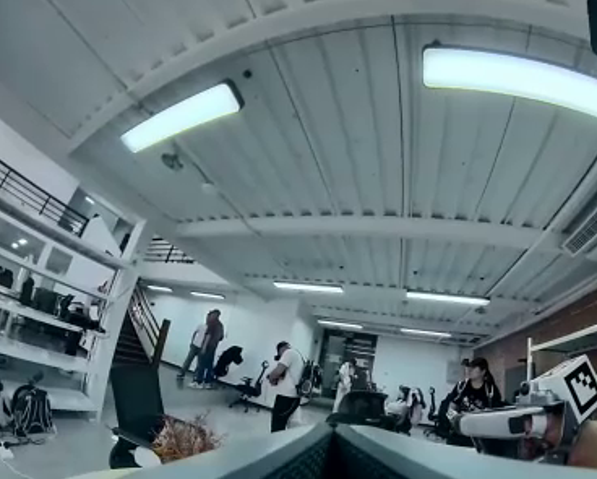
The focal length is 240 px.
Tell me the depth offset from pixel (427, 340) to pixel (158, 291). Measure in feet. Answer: 5.8 feet
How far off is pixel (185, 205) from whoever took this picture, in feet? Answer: 11.1 feet
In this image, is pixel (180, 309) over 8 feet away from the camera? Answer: Yep
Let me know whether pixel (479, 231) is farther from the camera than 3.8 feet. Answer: Yep
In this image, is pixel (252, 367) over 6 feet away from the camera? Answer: Yep
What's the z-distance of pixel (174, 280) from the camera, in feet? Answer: 17.4 feet
